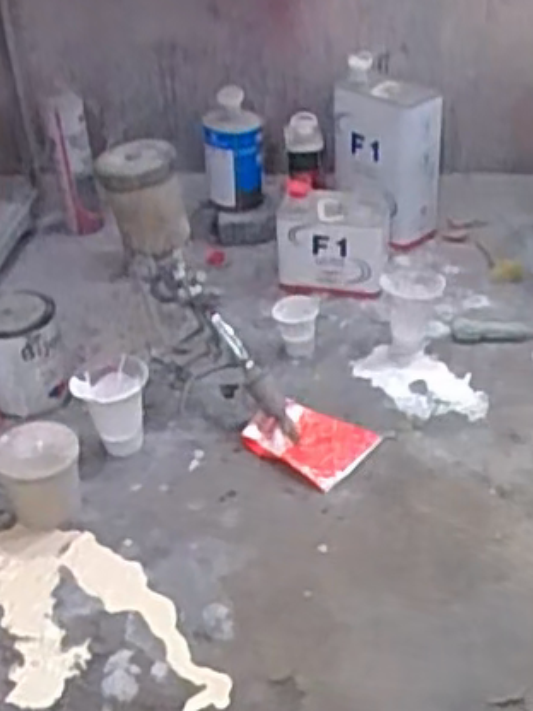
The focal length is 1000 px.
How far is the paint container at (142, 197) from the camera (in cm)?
123.7
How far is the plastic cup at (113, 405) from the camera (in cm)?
127.6
